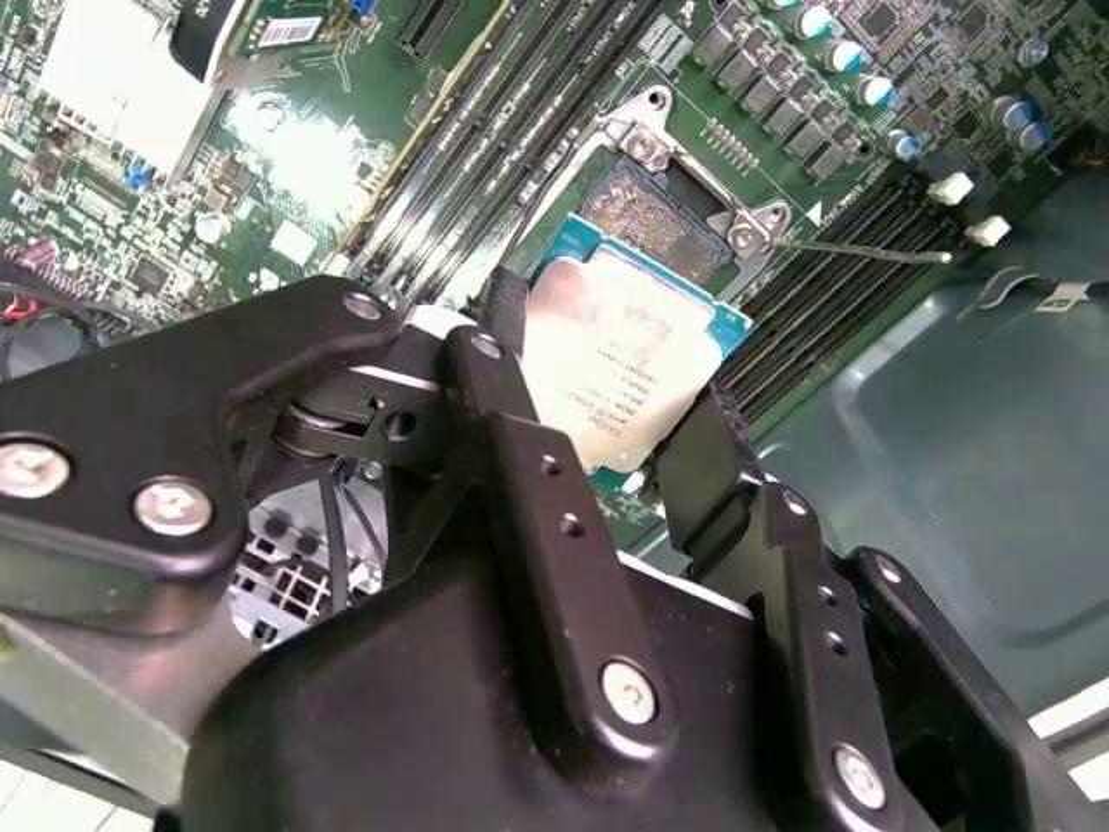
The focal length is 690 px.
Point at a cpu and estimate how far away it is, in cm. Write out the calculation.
Position in the image: (633, 356)
Opposite edges: (523, 303), (687, 408)
Size in pixels = √((687 - 523)² + (408 - 303)²) = 195 px
True size ≈ 4.4 cm
Distance = focal length · true size / size in pixels = 690 · 4.4 / 195 = 15.6 cm
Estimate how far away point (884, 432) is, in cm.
22.9
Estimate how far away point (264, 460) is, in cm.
9.9
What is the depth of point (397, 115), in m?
0.220
